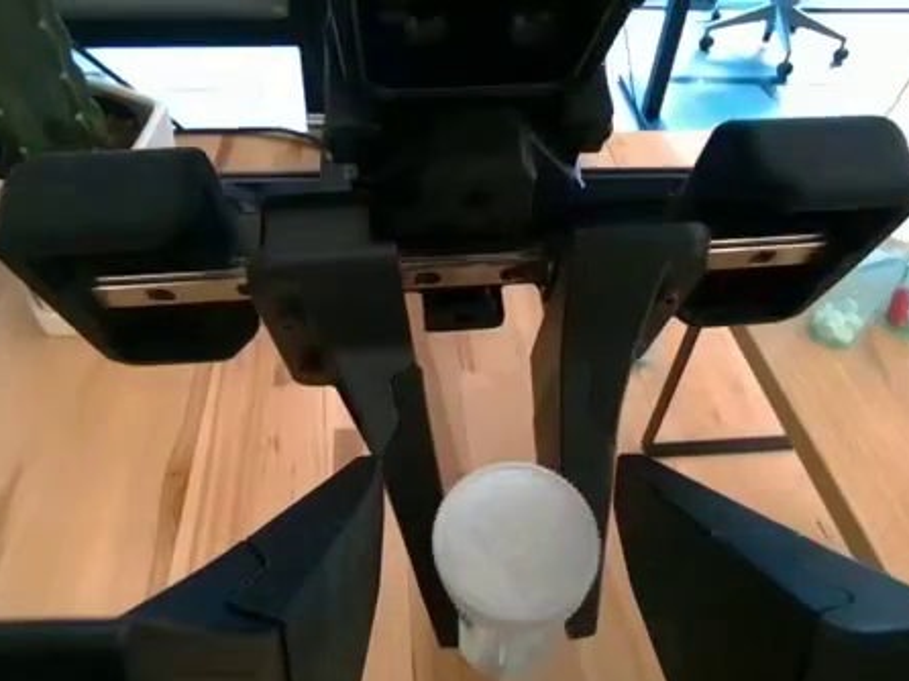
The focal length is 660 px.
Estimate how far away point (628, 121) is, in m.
2.63
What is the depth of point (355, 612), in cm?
8.5
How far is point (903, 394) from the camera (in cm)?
28.2
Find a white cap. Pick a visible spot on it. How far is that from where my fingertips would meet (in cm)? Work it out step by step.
Where the fingertips would meet: at (510, 480), depth ≈ 10.9 cm
White cap: at (518, 547), depth ≈ 9.9 cm
Ahead = object depth − fingertip depth = 9.9 − 10.9 = -1.0 cm
Right of the fingertips ≈ 0.0 cm
Down from the fingertips ≈ 0.8 cm
Total distance = √(ahead² + right² + down²) = √((-1.0)² + 0.0² + 0.8²) = 1.3 cm
